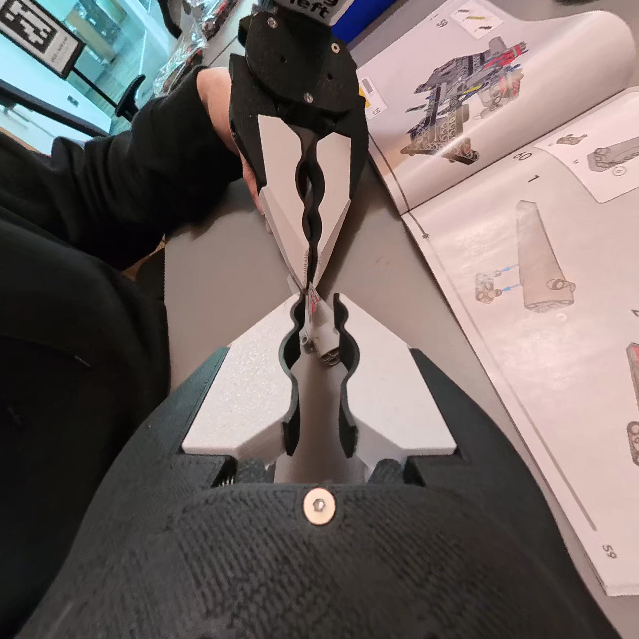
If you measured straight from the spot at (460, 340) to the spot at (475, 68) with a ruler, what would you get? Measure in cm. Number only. 19.5
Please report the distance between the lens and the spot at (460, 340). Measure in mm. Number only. 142
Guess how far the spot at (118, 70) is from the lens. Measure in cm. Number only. 368.2
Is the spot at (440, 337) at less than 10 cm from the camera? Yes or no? No
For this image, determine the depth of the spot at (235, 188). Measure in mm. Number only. 308
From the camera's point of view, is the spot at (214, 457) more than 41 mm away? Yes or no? Yes
